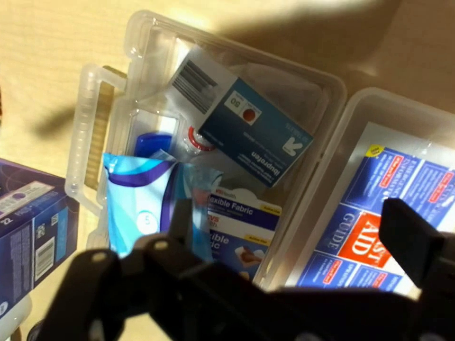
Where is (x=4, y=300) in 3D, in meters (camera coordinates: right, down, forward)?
(-0.206, 0.120, 0.317)

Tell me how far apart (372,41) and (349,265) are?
0.206m

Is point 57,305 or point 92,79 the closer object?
point 57,305

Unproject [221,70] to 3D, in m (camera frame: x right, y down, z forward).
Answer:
(-0.004, -0.074, 0.254)

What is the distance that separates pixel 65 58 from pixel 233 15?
17.4cm

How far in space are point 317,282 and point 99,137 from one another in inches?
10.72

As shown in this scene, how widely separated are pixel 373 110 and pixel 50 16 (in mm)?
308

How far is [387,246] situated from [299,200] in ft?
0.460

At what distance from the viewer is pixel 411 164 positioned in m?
0.298

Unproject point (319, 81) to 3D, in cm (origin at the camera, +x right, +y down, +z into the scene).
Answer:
(6.8, -6.6, 25.9)

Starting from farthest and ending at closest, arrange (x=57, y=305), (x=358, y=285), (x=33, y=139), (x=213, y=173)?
(x=33, y=139) > (x=358, y=285) > (x=213, y=173) > (x=57, y=305)

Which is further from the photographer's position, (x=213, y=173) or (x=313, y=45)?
(x=313, y=45)

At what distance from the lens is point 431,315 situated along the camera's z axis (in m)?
0.077

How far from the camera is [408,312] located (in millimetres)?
85

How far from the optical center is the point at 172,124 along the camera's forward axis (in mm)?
326

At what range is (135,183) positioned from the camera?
0.290 m

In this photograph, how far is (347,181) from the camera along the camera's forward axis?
0.306m

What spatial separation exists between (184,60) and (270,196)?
0.129 metres

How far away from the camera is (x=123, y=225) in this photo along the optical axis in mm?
308

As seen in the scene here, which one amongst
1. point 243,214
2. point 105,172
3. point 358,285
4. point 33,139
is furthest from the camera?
point 33,139

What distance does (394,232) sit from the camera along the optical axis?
147 mm

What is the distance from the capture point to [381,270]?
0.345 m
